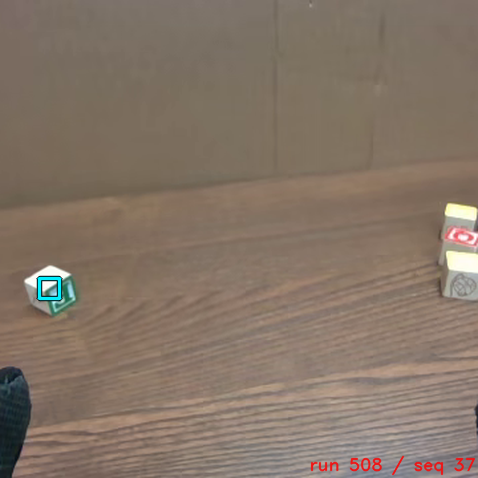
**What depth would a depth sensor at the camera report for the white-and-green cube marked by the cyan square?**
Maybe 0.368 m.

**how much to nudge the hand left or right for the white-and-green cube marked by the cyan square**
Looks like 0.169 m left.

